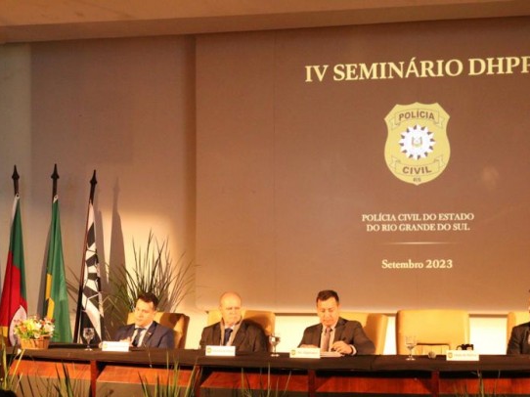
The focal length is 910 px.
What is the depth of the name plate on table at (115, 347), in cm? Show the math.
Edges: (99, 346), (131, 346)
Actual size: about 17.6 cm
Size in pixels = 131 - 99 = 32 px
Depth = focal length * actual size / size in pixels = 910 * 17.6 / 32 = 500.5 cm
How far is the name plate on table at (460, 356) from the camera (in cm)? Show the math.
Edges: (445, 355), (479, 355)
Actual size: about 16.7 cm
Size in pixels = 479 - 445 = 34 px
Depth = focal length * actual size / size in pixels = 910 * 16.7 / 34 = 447.0 cm
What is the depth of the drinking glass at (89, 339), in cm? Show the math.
Edges: (88, 327), (88, 348)
Actual size: about 12.2 cm
Size in pixels = 348 - 327 = 21 px
Depth = focal length * actual size / size in pixels = 910 * 12.2 / 21 = 528.7 cm
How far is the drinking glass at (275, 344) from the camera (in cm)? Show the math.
Edges: (273, 334), (273, 356)
Actual size: about 12.3 cm
Size in pixels = 356 - 334 = 22 px
Depth = focal length * actual size / size in pixels = 910 * 12.3 / 22 = 508.8 cm
